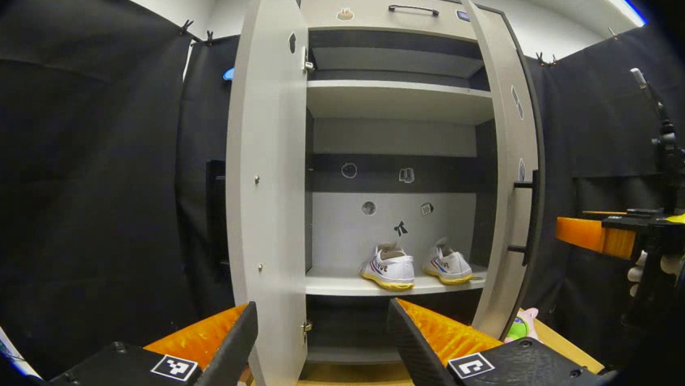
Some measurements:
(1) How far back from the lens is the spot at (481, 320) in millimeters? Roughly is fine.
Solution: 362
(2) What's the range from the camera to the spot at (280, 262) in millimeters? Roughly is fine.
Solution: 312
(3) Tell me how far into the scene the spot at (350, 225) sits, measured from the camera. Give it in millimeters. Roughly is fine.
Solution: 711
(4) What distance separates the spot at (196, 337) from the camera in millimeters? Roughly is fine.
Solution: 88
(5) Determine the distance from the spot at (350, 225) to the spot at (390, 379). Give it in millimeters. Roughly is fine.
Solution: 508
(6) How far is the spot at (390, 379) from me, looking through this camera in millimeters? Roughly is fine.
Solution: 503
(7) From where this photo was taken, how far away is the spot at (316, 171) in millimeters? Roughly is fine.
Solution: 698
